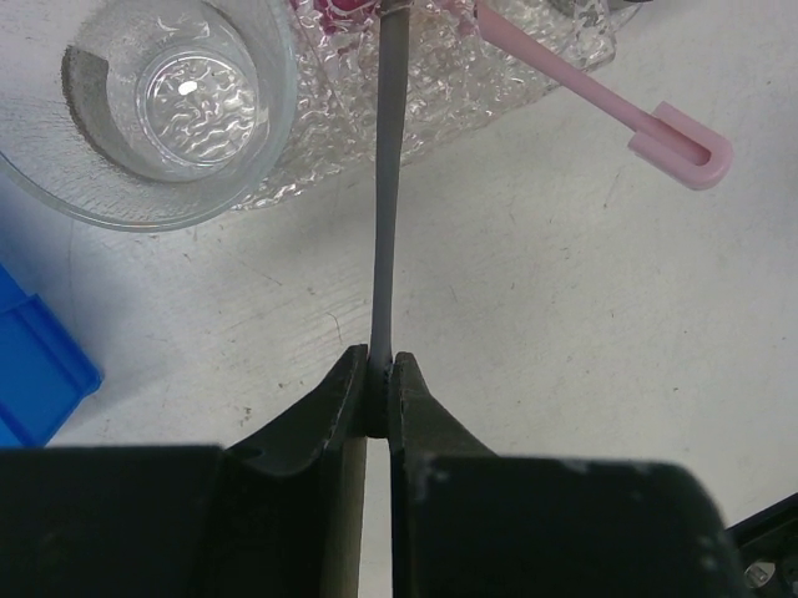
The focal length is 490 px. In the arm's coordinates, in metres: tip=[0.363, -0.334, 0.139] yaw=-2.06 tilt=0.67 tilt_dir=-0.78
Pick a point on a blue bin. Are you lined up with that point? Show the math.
Blue bin: at (48, 374)
Spot straight below the gripper: (339, 282)
Offset right in the picture ≈ -0.134 m
Offset up in the picture ≈ -0.031 m
Picture right, in the arm's axes = (cos(yaw), sin(yaw)) = (cos(-2.06), sin(-2.06)) = (-0.470, -0.883)
Picture up, in the arm's axes = (-sin(yaw), cos(yaw)) = (0.883, -0.470)
Move = offset right × picture right + offset up × picture up = -0.134 × (-0.470, -0.883) + (-0.031) × (0.883, -0.470) = (0.036, 0.133) m
New position = tip + move = (0.363, -0.334) + (0.036, 0.133) = (0.399, -0.201) m
Length of the move = √(0.036² + 0.133²) = 0.138 m
Lined up (within 0.02 m)? 0.138 ≥ 0.02, so no
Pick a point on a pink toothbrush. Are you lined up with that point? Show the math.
Pink toothbrush: at (671, 142)
Spot straight below the gripper: (339, 282)
Offset right in the picture ≈ 0.088 m
Offset up in the picture ≈ 0.065 m
Picture right, in the arm's axes = (cos(yaw), sin(yaw)) = (cos(-2.06), sin(-2.06)) = (-0.470, -0.883)
Picture up, in the arm's axes = (-sin(yaw), cos(yaw)) = (0.883, -0.470)
Move = offset right × picture right + offset up × picture up = 0.088 × (-0.470, -0.883) + 0.065 × (0.883, -0.470) = (0.016, -0.108) m
New position = tip + move = (0.363, -0.334) + (0.016, -0.108) = (0.379, -0.442) m
Length of the move = √(0.016² + (-0.108)²) = 0.109 m
Lined up (within 0.02 m)? 0.109 ≥ 0.02, so no
